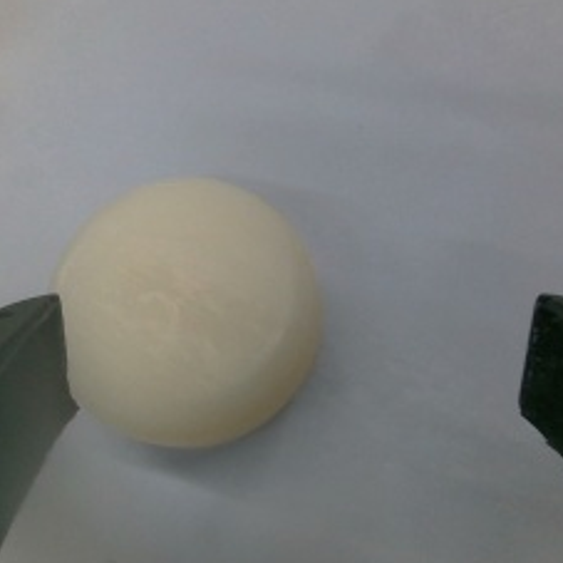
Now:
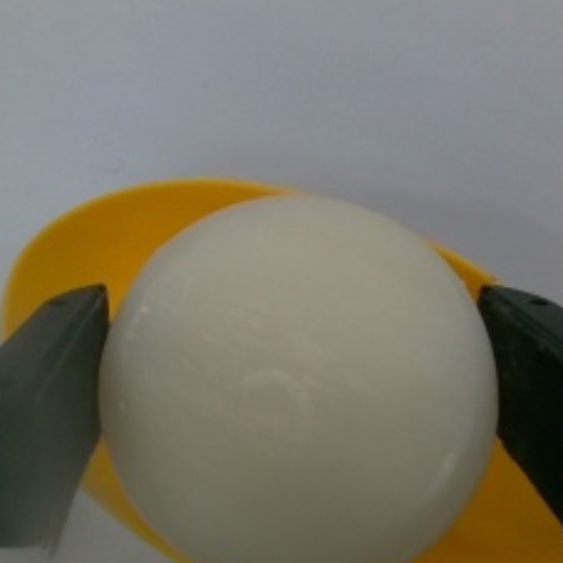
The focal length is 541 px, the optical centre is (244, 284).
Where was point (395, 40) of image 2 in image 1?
out of view
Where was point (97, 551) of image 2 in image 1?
out of view
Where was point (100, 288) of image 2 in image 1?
on the gripper
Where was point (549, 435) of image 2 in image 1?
on the gripper
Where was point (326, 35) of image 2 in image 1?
out of view
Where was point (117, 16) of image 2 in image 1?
out of view
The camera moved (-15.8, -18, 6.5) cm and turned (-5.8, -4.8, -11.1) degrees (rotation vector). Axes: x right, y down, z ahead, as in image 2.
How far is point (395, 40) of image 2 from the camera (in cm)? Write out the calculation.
Match in image 1: out of view, so can't triangulate
Depth ≈ 19.0 cm
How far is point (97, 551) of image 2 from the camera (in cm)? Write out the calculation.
Match in image 1: out of view, so can't triangulate
Depth ≈ 15.6 cm
